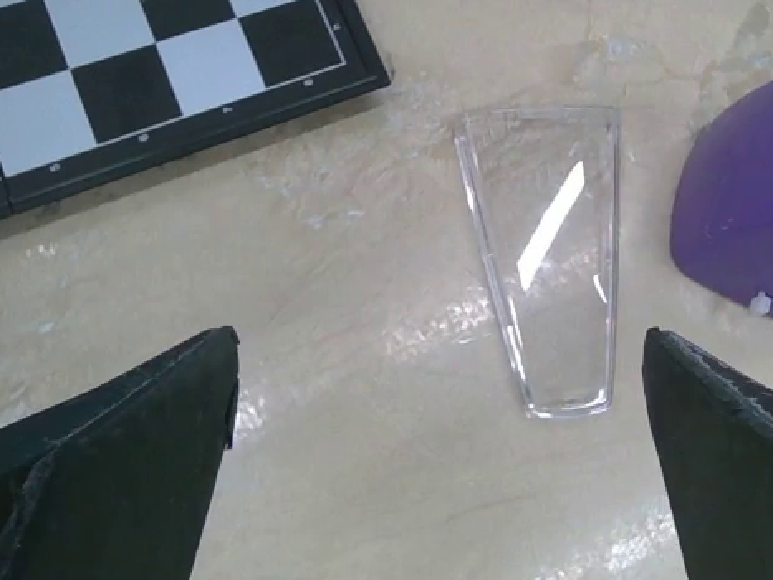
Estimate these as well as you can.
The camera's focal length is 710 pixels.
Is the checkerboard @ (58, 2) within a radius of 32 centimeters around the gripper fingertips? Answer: yes
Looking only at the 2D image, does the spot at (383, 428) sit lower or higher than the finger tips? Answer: lower
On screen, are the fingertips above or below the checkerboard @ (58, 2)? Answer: below
